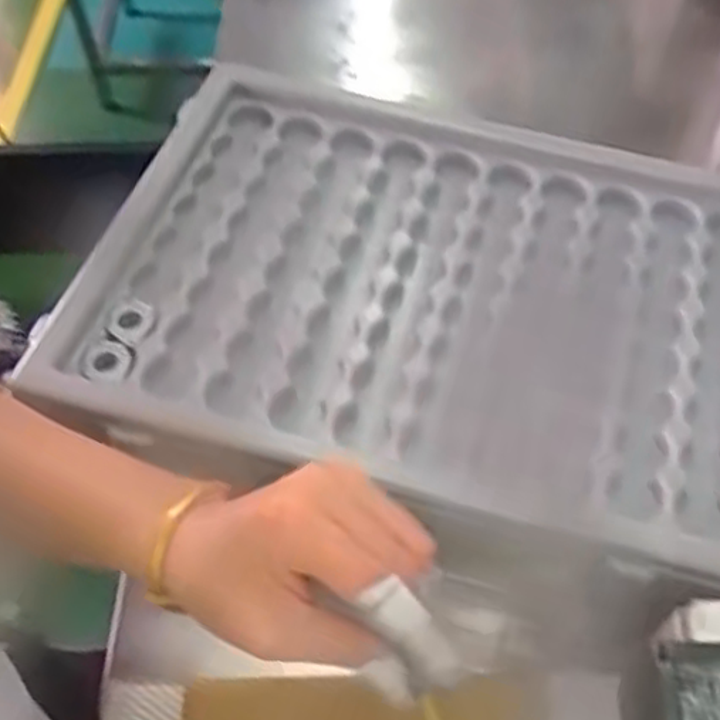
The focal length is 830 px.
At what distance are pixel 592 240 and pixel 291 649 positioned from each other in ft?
1.115

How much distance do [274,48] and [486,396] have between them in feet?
2.126

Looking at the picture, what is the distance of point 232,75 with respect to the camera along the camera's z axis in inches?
23.30

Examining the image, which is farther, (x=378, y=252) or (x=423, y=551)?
(x=378, y=252)

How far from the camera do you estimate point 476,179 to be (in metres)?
0.551

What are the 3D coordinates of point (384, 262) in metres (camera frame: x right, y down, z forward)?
(0.015, -0.058, 0.508)

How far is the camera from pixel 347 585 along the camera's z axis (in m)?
0.272

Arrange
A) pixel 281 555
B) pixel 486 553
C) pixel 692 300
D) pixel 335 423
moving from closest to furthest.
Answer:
pixel 281 555 → pixel 486 553 → pixel 335 423 → pixel 692 300

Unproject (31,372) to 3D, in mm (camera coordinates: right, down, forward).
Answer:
(-169, 8, 447)

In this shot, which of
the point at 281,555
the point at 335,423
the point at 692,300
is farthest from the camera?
the point at 692,300

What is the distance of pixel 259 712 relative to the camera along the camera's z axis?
415 mm

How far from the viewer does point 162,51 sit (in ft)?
8.023

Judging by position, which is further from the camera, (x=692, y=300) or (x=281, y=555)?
(x=692, y=300)

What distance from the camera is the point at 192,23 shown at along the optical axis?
242.9cm

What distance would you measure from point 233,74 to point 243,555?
0.403m

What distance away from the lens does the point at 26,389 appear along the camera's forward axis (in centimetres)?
43.3

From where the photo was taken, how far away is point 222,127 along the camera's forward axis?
58.5 cm

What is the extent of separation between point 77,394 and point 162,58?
2.197 metres

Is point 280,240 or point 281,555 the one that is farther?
point 280,240

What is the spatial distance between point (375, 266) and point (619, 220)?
0.160 meters

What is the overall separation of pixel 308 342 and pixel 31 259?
0.661 m

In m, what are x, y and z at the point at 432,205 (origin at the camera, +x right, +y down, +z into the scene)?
(0.048, -0.100, 0.546)

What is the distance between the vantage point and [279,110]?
59.2cm
